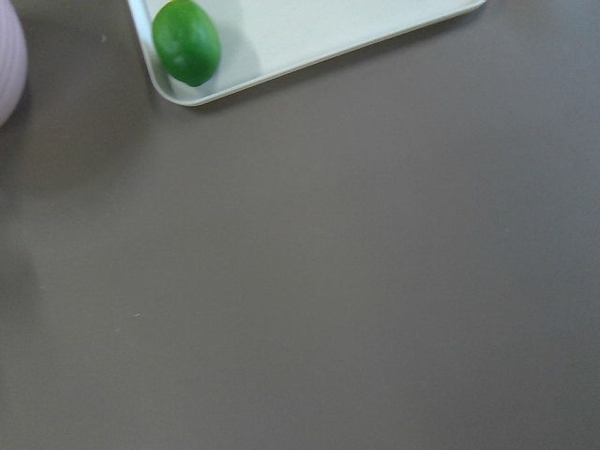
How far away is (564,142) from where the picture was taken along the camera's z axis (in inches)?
14.23

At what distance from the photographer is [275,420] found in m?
0.36

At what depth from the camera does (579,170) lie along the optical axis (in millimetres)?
360

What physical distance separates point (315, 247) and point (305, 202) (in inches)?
1.53

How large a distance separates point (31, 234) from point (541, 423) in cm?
45.6

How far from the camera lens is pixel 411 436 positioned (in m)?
0.36

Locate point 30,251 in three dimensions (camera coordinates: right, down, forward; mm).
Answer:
(-231, 21, 373)

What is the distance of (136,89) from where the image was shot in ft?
1.23

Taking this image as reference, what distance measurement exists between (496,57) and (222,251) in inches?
11.09

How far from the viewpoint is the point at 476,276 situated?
36.1 cm

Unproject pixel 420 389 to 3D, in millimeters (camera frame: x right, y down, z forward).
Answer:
(99, 134, 360)

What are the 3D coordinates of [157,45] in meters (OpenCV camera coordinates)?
(-0.111, -0.141, 0.336)

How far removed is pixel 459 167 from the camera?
36.3 centimetres

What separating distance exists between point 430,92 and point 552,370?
25.1 centimetres

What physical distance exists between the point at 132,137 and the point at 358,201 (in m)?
0.20

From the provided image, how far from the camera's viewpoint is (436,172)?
0.36 m

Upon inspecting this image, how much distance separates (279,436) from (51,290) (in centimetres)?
23.0

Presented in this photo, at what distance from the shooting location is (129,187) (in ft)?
1.22
